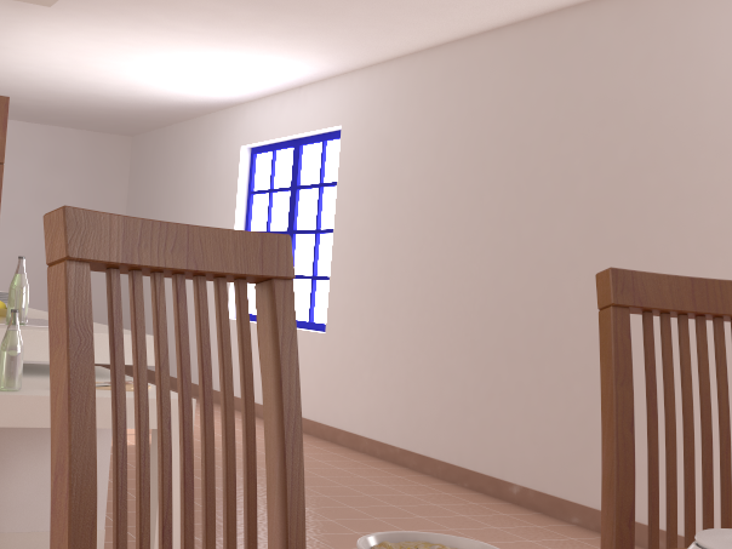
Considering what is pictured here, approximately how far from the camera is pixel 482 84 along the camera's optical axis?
19.7 feet

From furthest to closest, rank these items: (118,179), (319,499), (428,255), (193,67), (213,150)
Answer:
1. (118,179)
2. (213,150)
3. (193,67)
4. (428,255)
5. (319,499)

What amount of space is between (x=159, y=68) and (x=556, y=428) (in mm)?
4040

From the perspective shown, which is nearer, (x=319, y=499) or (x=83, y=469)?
(x=83, y=469)

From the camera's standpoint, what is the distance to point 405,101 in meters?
6.70

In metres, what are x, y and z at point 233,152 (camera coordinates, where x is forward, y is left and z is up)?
(9.01, 1.12, 1.03)

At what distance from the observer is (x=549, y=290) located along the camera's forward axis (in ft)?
17.7

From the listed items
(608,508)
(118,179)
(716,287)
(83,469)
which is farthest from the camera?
(118,179)

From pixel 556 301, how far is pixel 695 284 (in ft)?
12.3

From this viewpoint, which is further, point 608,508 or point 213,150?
point 213,150

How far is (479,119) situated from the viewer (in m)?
6.01

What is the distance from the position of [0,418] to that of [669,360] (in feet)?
6.41

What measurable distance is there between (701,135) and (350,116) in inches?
121

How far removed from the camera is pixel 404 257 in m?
6.57

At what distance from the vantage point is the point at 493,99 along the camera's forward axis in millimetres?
5907

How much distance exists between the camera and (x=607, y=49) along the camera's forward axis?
17.0ft

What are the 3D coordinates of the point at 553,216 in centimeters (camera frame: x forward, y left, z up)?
(541, -93, 29)

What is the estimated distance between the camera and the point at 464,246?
6.04 meters

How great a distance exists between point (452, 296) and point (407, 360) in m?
0.57

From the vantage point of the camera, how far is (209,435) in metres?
1.19

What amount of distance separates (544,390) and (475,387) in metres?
0.57

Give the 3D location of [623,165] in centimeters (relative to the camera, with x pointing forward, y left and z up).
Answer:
(502, -118, 50)

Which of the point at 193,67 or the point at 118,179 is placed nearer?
the point at 193,67
